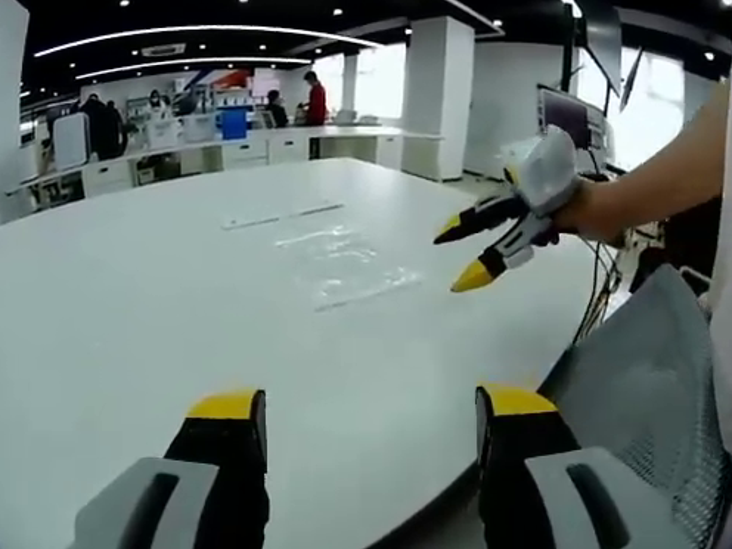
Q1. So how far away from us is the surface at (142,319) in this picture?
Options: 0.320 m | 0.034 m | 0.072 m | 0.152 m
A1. 0.320 m

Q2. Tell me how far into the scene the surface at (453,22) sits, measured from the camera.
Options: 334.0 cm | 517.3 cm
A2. 334.0 cm

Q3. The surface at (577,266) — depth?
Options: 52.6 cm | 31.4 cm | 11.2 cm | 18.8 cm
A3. 52.6 cm

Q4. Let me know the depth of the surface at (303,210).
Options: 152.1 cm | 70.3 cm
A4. 70.3 cm

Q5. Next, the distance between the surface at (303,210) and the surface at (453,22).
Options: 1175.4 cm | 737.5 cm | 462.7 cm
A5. 462.7 cm

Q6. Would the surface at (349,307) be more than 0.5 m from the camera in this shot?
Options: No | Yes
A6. No

